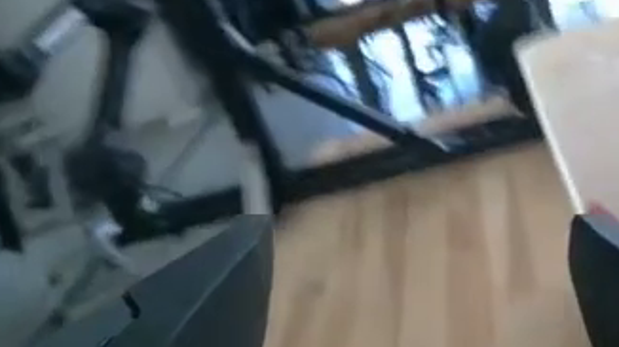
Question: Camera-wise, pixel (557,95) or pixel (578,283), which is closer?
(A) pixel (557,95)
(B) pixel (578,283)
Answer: (B) pixel (578,283)

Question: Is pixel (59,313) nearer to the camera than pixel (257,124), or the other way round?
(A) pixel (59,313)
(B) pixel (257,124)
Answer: (B) pixel (257,124)

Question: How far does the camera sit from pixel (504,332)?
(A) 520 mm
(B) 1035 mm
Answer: (A) 520 mm

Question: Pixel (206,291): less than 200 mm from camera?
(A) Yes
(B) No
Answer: (A) Yes

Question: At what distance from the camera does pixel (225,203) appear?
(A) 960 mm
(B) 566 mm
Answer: (A) 960 mm

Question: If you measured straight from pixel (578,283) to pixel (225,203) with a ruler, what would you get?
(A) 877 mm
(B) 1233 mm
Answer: (A) 877 mm

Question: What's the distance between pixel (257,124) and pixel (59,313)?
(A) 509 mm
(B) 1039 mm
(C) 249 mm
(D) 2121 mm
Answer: (D) 2121 mm

